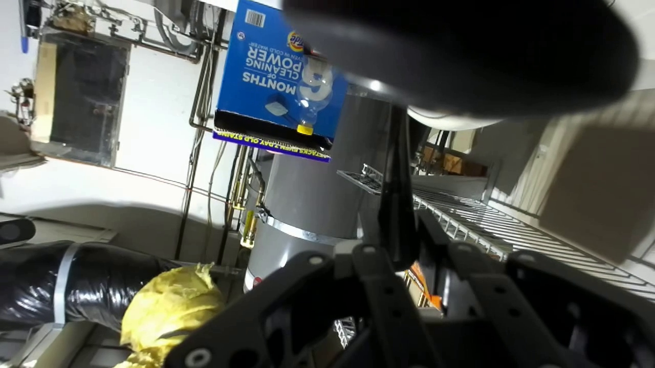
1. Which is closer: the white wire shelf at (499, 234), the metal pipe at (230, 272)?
the white wire shelf
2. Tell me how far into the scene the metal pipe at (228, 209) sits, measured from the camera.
about 2442 millimetres
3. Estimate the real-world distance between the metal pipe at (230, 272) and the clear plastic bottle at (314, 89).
about 1756 millimetres
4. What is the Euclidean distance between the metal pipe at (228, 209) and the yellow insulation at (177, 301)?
about 800 millimetres
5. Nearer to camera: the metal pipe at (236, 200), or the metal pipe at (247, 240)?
the metal pipe at (247, 240)
